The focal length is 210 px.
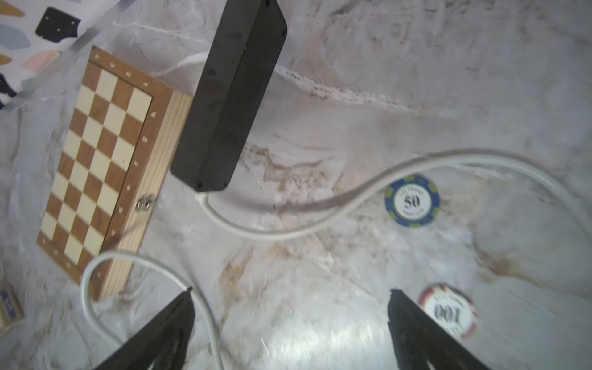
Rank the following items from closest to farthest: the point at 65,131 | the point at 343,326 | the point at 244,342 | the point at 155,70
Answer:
1. the point at 343,326
2. the point at 244,342
3. the point at 155,70
4. the point at 65,131

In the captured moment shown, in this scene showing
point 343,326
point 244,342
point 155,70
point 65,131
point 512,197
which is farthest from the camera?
point 65,131

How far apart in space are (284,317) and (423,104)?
0.718ft

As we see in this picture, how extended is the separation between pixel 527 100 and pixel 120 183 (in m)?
0.363

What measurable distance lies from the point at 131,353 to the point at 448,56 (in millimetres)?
242

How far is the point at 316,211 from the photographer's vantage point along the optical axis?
0.194 meters

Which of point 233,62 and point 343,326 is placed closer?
point 233,62

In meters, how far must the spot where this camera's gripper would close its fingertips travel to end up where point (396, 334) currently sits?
0.046

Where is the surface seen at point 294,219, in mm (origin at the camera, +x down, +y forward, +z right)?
(32, 200, 3)

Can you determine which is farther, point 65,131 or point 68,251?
point 65,131

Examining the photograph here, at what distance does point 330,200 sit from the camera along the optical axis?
190 mm

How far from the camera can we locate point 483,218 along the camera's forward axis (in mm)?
159

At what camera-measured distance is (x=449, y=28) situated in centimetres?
16.1

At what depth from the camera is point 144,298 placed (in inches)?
10.01

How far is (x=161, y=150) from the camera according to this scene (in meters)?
0.219

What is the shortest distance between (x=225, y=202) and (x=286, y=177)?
0.072 meters

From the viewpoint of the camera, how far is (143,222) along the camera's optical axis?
0.795ft

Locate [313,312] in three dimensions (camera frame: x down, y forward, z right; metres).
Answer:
(0.114, 0.197, 0.021)

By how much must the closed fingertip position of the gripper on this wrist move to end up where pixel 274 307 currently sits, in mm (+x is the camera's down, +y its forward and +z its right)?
(65, 113, -18)

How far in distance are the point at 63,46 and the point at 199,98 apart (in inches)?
11.78

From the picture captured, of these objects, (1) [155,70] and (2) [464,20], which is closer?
(2) [464,20]

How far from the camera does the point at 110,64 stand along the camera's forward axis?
0.217 m

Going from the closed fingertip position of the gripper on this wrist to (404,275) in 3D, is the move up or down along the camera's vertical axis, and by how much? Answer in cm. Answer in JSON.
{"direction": "down", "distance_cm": 2.2}

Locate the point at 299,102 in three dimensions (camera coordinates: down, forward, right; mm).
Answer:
(-72, 196, 7)

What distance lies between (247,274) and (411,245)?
6.17 inches

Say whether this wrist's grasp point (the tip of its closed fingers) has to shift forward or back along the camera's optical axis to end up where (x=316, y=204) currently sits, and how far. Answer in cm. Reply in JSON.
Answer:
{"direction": "forward", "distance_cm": 9.8}

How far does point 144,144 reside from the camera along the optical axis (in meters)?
0.208
